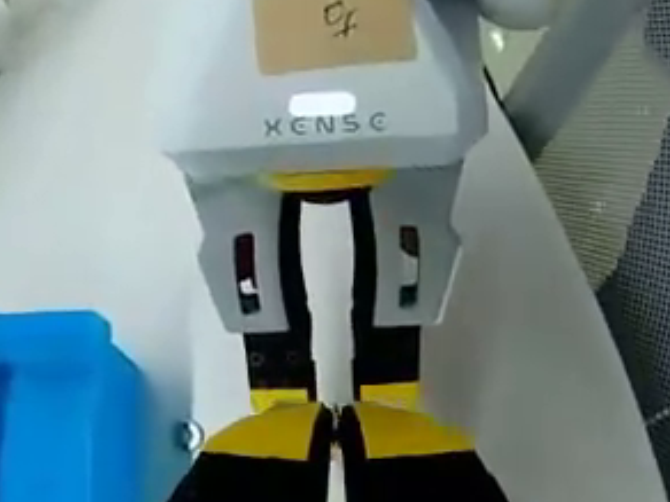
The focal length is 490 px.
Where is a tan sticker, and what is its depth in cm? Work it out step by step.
Position in the image: (331, 21)
Opposite edges: (256, 31), (411, 14)
Span in the image = √((411 − 256)² + (31 − 14)²) = 156 px
Actual span ≈ 2.5 cm
Depth = focal length × actual span ÷ span in the image = 490 × 2.5 ÷ 156 = 7.9 cm
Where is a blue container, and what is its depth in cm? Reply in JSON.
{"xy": [26, 457], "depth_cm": 19.0}
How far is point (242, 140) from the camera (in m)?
0.075
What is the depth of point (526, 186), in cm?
28.4
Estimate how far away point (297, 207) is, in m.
0.155
